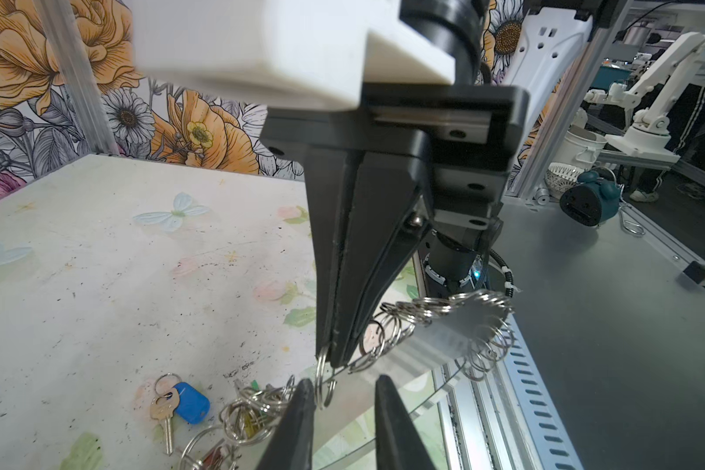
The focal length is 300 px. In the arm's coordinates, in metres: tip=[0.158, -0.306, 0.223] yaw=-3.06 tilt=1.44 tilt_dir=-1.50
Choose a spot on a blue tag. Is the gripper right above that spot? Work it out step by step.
Blue tag: at (194, 405)
Going straight down, the gripper lands: below the picture
Offset right in the picture ≈ -0.126 m
Offset up in the picture ≈ 0.096 m
Picture right, in the arm's axes = (cos(yaw), sin(yaw)) = (cos(-3.06), sin(-3.06)) = (-0.997, -0.082)
Picture up, in the arm's axes = (-sin(yaw), cos(yaw)) = (0.082, -0.997)
Move = offset right × picture right + offset up × picture up = -0.126 × (-0.997, -0.082) + 0.096 × (0.082, -0.997) = (0.133, -0.085) m
New position = tip + move = (0.158, -0.306) + (0.133, -0.085) = (0.291, -0.391) m
Length of the move = √(0.133² + (-0.085)²) = 0.158 m
Lined up (within 0.02 m)? 0.158 ≥ 0.02, so no
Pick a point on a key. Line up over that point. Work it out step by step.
Key: at (165, 404)
Going straight down, the gripper lands: below the picture
Offset right in the picture ≈ -0.155 m
Offset up in the picture ≈ 0.099 m
Picture right, in the arm's axes = (cos(yaw), sin(yaw)) = (cos(-3.06), sin(-3.06)) = (-0.997, -0.082)
Picture up, in the arm's axes = (-sin(yaw), cos(yaw)) = (0.082, -0.997)
Move = offset right × picture right + offset up × picture up = -0.155 × (-0.997, -0.082) + 0.099 × (0.082, -0.997) = (0.163, -0.086) m
New position = tip + move = (0.158, -0.306) + (0.163, -0.086) = (0.321, -0.392) m
Length of the move = √(0.163² + (-0.086)²) = 0.184 m
Lined up already (within 0.02 m)? 0.184 ≥ 0.02, so no
